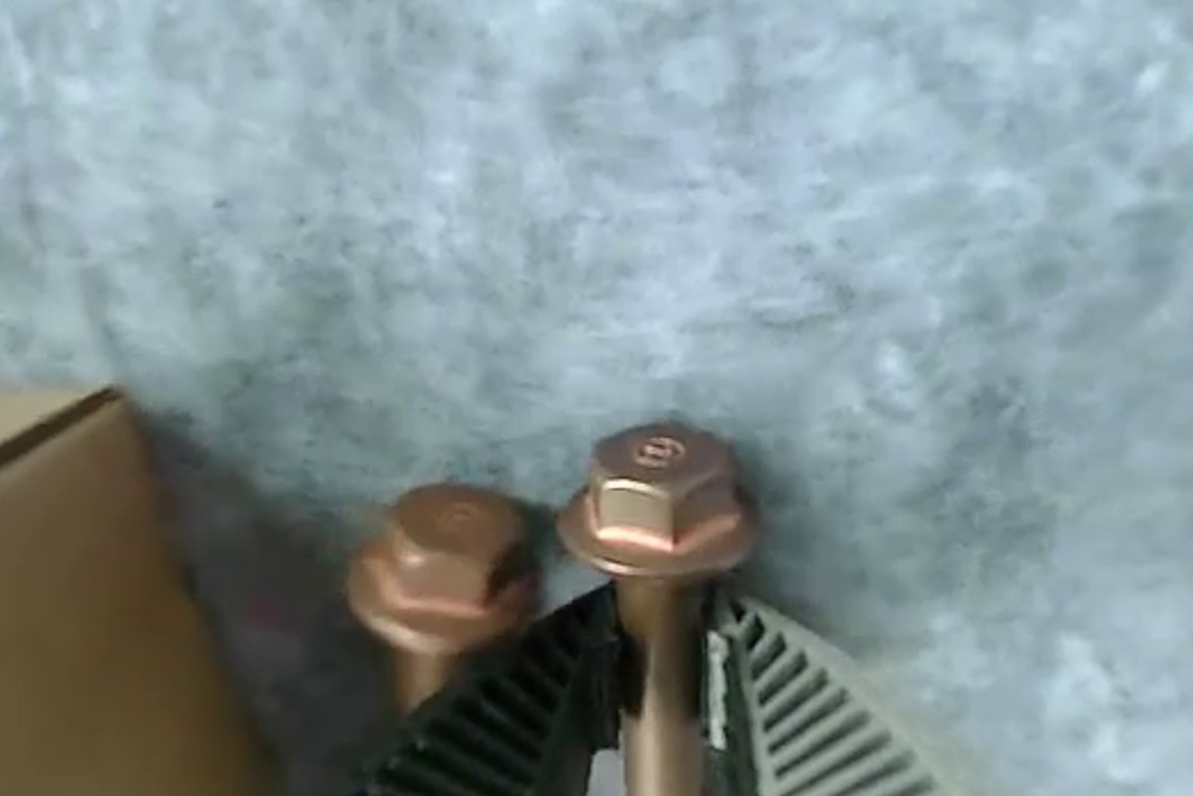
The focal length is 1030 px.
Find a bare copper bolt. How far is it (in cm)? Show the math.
Location: (443, 580)
Edges: (371, 629), (521, 517)
Size in pixels = √((521 − 371)² + (629 − 517)²) = 187 px
Physical size ≈ 1.9 cm
Depth = focal length × physical size ÷ size in pixels = 1030 × 1.9 ÷ 187 = 10.5 cm
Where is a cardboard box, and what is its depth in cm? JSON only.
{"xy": [119, 762], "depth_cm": 10.4}
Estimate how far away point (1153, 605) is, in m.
0.118
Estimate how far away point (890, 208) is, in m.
0.101
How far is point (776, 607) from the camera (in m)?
0.121
